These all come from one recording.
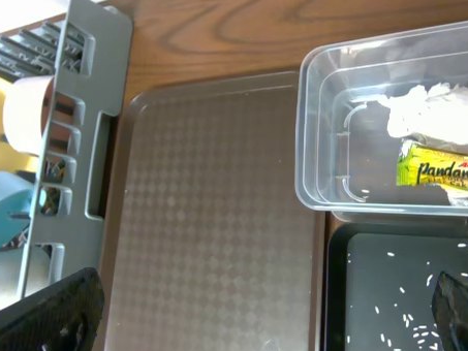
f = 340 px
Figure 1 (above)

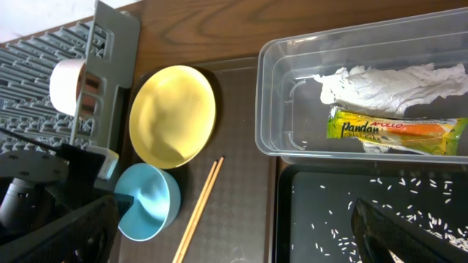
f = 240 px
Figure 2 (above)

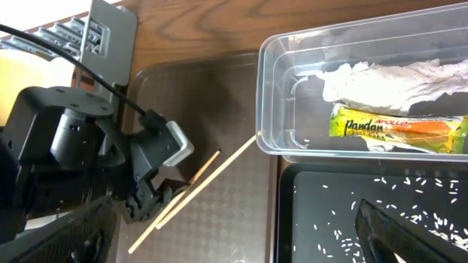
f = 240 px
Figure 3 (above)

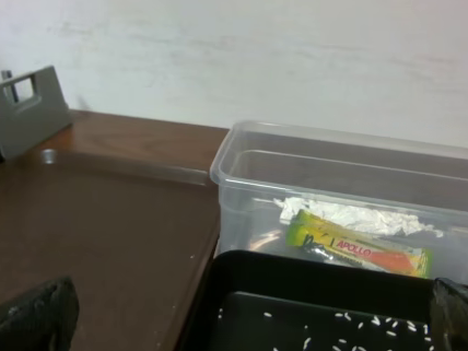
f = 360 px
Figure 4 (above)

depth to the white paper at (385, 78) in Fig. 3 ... 11.0 inches
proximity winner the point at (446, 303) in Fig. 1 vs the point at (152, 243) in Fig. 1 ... the point at (446, 303) in Fig. 1
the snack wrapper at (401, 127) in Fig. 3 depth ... 10.8 inches
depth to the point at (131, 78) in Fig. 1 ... 20.3 inches
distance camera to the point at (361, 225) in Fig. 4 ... 11.3 inches
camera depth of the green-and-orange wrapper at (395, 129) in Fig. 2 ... 10.8 inches
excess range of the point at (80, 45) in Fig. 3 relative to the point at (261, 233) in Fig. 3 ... 7.1 inches
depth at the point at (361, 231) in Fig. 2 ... 3.3 inches
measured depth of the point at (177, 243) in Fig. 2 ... 15.0 inches
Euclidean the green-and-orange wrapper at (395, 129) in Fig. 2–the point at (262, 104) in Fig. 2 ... 6.3 inches
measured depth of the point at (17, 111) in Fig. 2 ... 25.0 inches
